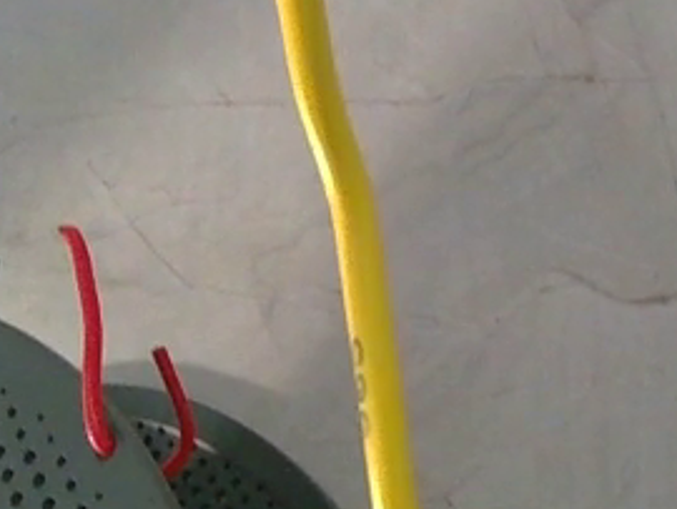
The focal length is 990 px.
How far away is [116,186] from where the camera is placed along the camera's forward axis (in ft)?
0.874

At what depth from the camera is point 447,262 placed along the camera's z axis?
0.211 metres

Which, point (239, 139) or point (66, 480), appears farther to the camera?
point (239, 139)

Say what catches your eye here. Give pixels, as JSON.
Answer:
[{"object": "cable", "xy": [317, 101]}]

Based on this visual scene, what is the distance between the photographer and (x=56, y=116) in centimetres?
28.8

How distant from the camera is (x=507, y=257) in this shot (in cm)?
20.4

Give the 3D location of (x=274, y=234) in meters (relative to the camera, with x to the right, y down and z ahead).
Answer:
(-0.015, -0.005, 0.235)

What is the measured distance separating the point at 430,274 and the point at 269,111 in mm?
67

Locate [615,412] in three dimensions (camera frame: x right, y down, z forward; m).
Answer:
(0.052, 0.030, 0.181)

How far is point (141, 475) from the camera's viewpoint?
0.145 m

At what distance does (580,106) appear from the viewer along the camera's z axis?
8.25 inches

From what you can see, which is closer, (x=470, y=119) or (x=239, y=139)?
(x=470, y=119)

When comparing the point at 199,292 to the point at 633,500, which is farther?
the point at 199,292

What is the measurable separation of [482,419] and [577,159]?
5.9 cm

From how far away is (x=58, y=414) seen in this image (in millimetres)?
156

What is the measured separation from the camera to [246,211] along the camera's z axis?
242mm

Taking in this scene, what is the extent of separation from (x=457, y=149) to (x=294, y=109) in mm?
48
